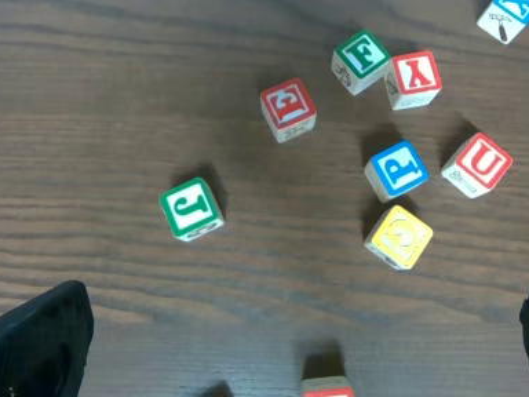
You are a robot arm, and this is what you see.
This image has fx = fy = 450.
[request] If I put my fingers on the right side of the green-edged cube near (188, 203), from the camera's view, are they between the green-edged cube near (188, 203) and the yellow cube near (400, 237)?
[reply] Yes
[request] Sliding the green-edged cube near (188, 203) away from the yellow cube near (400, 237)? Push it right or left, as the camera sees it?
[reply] Left
